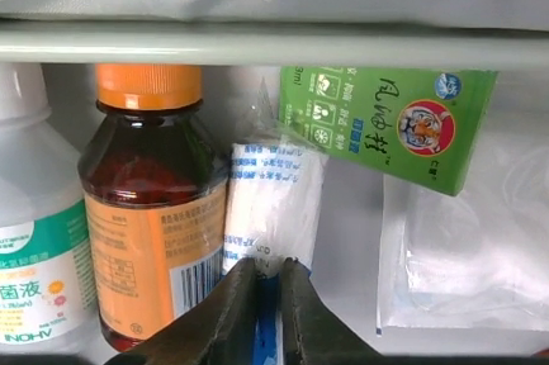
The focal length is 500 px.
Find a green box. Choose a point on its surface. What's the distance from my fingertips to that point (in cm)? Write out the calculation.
Where the fingertips would meet: pixel (269, 269), depth ≈ 14.9 cm
Green box: pixel (402, 122), depth ≈ 13.0 cm
Ahead = object depth - fingertip depth = 13.0 - 14.9 = -1.9 cm
Right of the fingertips ≈ 3.5 cm
Down from the fingertips ≈ -4.1 cm
Distance = √(ahead² + right² + down²) = √((-1.9)² + 3.5² + (-4.1)²) = 5.7 cm
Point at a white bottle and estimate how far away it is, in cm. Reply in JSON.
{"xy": [3, 188], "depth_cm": 13.8}
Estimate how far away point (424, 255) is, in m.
0.166
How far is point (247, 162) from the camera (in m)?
0.144
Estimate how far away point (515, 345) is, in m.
0.204
